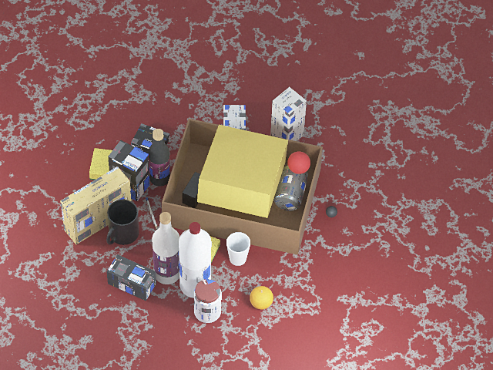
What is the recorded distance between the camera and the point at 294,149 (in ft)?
16.76

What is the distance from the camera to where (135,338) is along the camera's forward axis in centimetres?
485.5

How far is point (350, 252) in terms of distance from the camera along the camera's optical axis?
16.466 feet

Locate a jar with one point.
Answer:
[207, 301]

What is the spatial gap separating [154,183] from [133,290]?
37.3cm

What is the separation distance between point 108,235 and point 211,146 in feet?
1.28

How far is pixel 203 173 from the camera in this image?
4.94m

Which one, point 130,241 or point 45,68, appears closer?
point 130,241

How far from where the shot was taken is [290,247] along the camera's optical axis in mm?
4984

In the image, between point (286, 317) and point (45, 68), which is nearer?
point (286, 317)

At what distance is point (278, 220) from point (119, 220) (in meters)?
0.46

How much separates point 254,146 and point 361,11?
2.373 ft

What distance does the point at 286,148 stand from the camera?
5053mm

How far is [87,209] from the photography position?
16.104ft

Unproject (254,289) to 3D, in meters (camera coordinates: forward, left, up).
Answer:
(4.888, -0.022, -0.290)

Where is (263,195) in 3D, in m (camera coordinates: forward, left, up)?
(4.905, -0.048, -0.029)

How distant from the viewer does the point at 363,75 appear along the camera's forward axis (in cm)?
536.0

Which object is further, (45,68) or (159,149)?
(45,68)
